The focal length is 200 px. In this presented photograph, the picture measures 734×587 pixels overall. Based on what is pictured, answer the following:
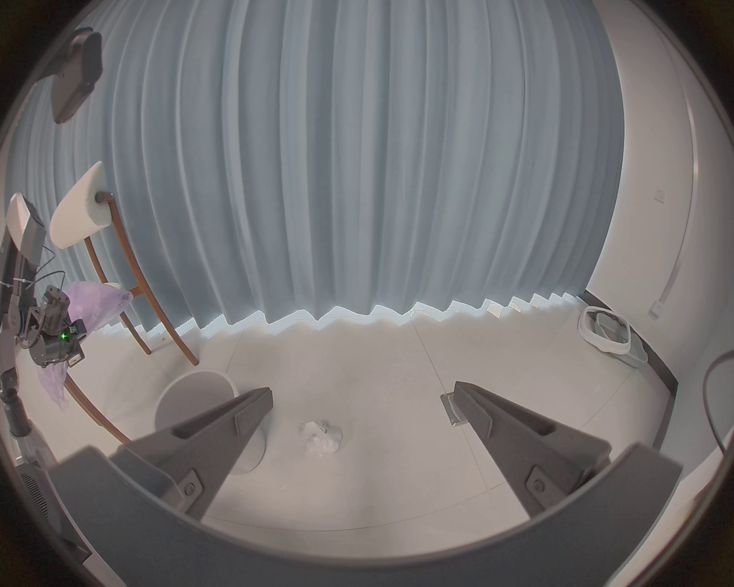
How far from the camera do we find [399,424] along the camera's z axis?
0.522m

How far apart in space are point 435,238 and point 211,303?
3.470ft

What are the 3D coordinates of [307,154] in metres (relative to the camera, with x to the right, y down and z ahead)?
(-0.175, -0.427, 0.513)

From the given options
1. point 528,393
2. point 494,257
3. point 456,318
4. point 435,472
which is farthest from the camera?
point 456,318

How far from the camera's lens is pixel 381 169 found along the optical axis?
594 millimetres

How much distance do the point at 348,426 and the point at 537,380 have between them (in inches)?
29.05

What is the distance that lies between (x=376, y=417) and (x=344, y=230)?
2.150 feet

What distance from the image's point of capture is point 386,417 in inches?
21.38

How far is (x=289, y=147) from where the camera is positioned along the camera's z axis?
543mm

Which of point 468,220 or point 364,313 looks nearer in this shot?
point 468,220

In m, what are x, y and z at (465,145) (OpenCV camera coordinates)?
(0.358, -0.533, 0.559)

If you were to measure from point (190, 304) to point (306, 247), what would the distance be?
2.011ft

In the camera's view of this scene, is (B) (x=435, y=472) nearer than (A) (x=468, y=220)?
Yes

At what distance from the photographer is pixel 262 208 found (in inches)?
24.08

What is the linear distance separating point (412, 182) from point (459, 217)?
0.787ft

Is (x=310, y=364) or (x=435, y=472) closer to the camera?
(x=435, y=472)

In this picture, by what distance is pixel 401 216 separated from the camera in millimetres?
701

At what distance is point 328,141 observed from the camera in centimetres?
55.2

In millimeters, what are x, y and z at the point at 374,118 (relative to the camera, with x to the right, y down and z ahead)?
(26, -541, 484)

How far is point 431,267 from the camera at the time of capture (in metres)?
0.850

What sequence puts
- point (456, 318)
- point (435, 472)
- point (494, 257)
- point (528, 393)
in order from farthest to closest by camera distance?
point (456, 318), point (494, 257), point (528, 393), point (435, 472)

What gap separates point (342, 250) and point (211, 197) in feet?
1.780

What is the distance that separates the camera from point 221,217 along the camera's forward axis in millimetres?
619
